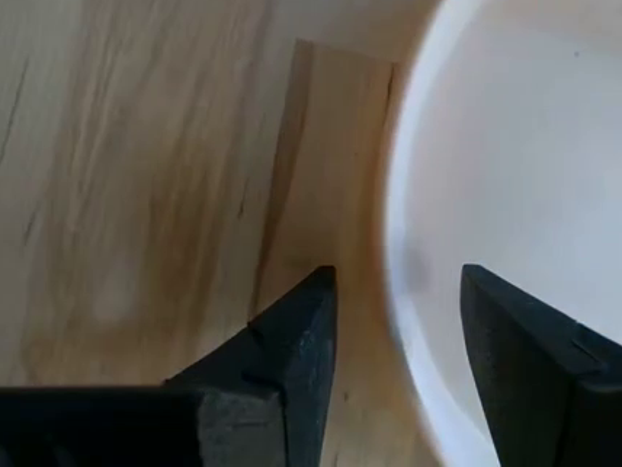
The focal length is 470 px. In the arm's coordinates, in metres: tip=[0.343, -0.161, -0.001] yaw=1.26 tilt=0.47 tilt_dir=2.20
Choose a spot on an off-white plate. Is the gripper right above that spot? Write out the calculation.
Off-white plate: at (599, 169)
Where the gripper would land: (396, 285)
Error right in the image ≈ 0.064 m
Error up in the image ≈ 0.030 m
Image right, in the arm's axes = (cos(yaw), sin(yaw)) = (cos(1.26), sin(1.26)) = (0.306, 0.952)
Image up, in the arm's axes = (-sin(yaw), cos(yaw)) = (-0.952, 0.306)
Move = error right * image right + error up * image up = 0.064 * (0.306, 0.952) + 0.030 * (-0.952, 0.306) = (-0.009, 0.070) m
Goal = tip + move = (0.343, -0.161) + (-0.009, 0.070) = (0.334, -0.091) m
Length of the move = sqrt((-0.009)^2 + 0.070^2) = 0.071 m
Lined up (within 0.02 m)? 0.071 >= 0.02, so no
